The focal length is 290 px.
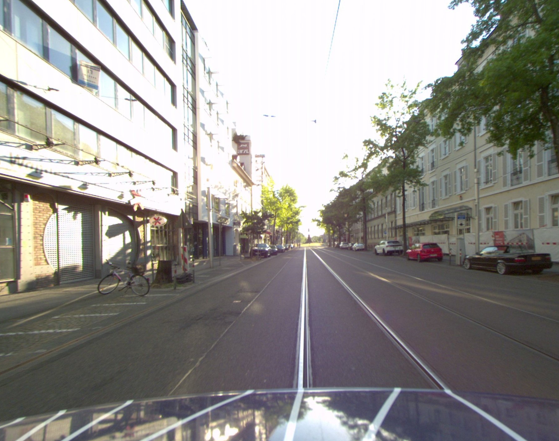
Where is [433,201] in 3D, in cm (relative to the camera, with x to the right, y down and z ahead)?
(1701, -206, 3037)

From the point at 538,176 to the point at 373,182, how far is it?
13.0 m

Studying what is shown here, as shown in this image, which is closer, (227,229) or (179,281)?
(179,281)

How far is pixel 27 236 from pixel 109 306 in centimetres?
462

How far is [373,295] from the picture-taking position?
27.3ft

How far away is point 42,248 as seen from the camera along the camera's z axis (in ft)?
35.9

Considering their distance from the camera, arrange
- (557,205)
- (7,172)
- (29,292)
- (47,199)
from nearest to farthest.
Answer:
(7,172) → (29,292) → (47,199) → (557,205)

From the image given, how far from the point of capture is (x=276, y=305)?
7.53 metres

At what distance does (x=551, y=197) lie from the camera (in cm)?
1529

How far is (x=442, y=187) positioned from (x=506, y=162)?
30.3 feet

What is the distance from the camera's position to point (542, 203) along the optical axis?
618 inches

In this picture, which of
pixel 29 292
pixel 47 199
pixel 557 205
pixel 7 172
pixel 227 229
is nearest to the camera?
pixel 7 172

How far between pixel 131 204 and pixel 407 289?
13.7 m

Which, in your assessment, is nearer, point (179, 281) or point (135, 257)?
point (179, 281)

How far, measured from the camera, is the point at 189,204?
24.0 metres

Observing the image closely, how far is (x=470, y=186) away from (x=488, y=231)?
441 cm

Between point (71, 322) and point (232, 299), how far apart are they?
151 inches

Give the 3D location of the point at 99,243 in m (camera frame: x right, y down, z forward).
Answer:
(-8.18, 1.13, 13.71)

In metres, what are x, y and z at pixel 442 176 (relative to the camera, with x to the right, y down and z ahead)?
(16.57, -4.45, 28.22)

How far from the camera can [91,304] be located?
849 centimetres

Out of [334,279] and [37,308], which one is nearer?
[37,308]

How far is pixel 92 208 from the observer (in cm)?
1379

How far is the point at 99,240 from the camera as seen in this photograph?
45.0ft
